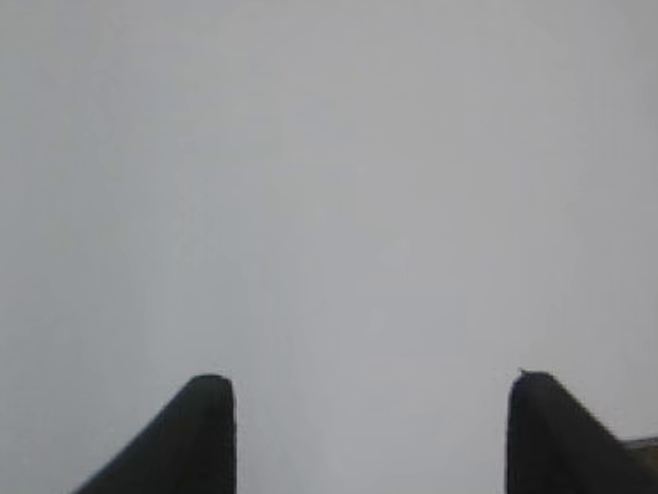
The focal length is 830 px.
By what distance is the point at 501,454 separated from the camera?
344 millimetres

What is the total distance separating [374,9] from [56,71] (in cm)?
17.0

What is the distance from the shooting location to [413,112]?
0.42 metres

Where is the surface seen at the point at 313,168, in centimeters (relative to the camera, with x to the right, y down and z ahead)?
(-0.7, -3.8, 40.4)

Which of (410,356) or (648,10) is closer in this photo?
(410,356)

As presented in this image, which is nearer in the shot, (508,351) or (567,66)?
(508,351)

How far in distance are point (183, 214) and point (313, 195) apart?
6.2 cm

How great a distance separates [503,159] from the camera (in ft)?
1.35

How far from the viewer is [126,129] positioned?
40.9cm

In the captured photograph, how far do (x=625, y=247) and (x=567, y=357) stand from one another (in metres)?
0.07

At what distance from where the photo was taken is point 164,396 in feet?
1.14

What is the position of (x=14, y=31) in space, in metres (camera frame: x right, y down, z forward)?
(-0.161, -0.111, 0.432)

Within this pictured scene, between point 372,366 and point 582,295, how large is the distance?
10.4cm

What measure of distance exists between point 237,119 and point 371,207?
82mm

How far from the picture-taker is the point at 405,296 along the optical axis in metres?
0.38

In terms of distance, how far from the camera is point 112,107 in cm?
41.4

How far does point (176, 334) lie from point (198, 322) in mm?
10

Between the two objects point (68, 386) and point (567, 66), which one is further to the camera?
point (567, 66)

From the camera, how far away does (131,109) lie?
41.4 centimetres

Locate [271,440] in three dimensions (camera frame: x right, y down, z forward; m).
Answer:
(-0.023, 0.079, 0.342)

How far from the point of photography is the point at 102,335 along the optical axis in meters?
0.36
